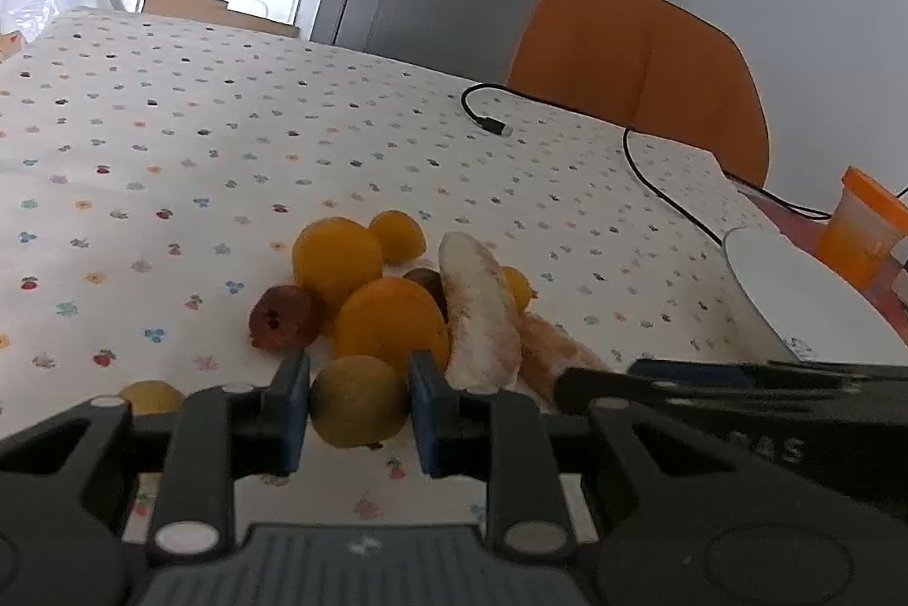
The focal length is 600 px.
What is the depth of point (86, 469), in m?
0.070
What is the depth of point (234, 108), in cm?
36.7
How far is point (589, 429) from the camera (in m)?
0.092
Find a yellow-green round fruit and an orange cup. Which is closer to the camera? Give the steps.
Yellow-green round fruit: pixel (358, 393), depth ~ 12.9 cm
Orange cup: pixel (869, 220), depth ~ 43.2 cm
Depths: 12.9 < 43.2
Closer: yellow-green round fruit
